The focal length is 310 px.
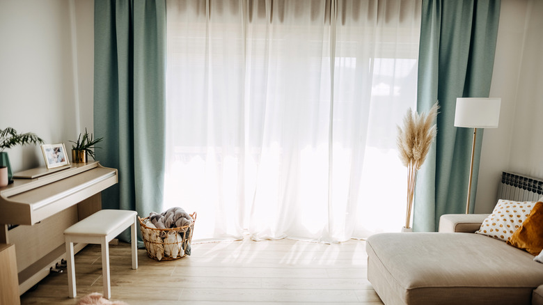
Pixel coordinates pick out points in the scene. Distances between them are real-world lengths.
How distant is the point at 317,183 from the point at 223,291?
56.0 inches

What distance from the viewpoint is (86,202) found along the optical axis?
9.38ft

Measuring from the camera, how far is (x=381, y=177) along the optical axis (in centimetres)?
317

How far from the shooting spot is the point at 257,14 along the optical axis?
2.96 meters

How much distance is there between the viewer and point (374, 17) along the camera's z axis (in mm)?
2934

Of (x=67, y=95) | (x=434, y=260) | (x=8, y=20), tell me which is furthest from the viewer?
(x=67, y=95)

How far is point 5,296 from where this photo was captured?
1765mm

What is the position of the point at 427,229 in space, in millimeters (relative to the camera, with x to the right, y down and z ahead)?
(1549, 762, 3027)

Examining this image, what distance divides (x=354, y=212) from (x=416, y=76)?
149cm

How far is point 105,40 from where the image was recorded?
281 centimetres

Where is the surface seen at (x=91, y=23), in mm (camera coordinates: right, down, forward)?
(-1718, -1233, 2916)

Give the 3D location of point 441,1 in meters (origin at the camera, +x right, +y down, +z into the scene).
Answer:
(1.60, -1.43, 2.89)

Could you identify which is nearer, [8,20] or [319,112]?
[8,20]

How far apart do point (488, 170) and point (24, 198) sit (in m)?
4.02

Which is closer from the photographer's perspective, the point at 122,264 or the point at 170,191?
the point at 122,264

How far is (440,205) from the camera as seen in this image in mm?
3070

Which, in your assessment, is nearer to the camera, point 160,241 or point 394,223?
point 160,241

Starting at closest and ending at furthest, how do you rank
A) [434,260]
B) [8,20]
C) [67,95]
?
1. [434,260]
2. [8,20]
3. [67,95]

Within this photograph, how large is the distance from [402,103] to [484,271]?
180 cm

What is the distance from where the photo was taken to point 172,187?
3.09 m

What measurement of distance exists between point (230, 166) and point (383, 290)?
1.74 m

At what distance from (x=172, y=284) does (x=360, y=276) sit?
4.85 feet

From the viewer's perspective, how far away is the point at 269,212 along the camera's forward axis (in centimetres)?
317
